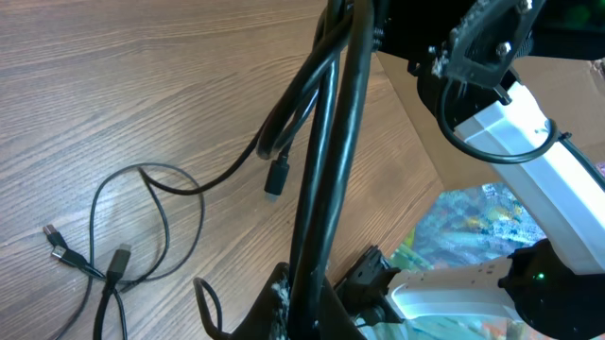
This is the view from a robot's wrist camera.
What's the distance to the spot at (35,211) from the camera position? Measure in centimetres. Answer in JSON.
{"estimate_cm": 40}

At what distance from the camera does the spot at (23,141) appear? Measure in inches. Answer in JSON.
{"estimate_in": 16}

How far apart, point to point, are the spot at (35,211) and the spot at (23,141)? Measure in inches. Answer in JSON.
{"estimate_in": 4}

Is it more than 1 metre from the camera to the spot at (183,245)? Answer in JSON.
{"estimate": false}

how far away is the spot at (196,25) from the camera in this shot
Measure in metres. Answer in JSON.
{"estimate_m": 0.60}

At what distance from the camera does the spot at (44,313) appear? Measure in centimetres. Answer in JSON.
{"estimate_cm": 38}

